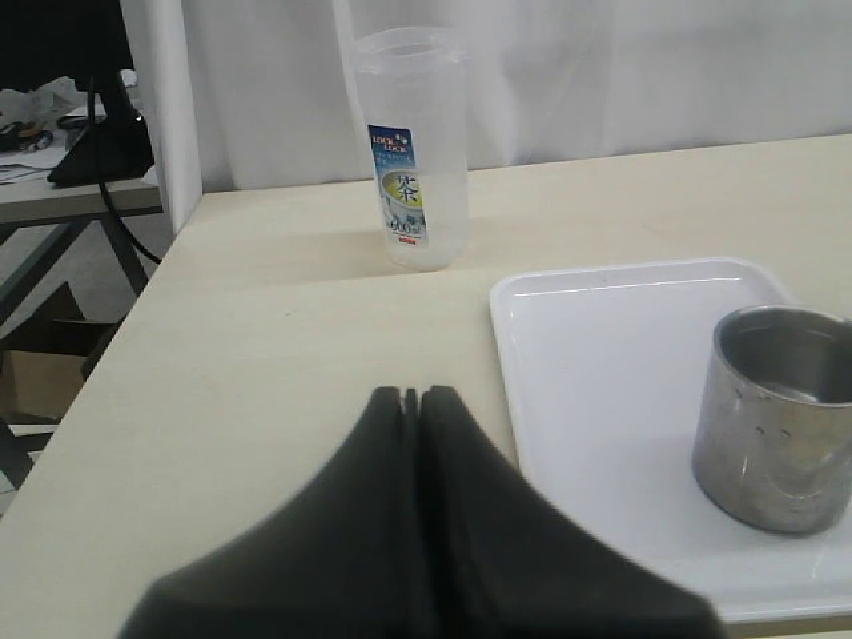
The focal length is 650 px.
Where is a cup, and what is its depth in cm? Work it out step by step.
Pixel: (774, 439)
Endpoints: (772, 306), (772, 530)
Size in pixels = 530 - 306 = 224 px
True size: about 10.3 cm
Depth = focal length * true size / size in pixels = 650 * 10.3 / 224 = 29.9 cm
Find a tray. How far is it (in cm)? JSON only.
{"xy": [605, 346], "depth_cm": 42.0}
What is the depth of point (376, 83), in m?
0.440
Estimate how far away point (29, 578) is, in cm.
32.0
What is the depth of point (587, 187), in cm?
62.1
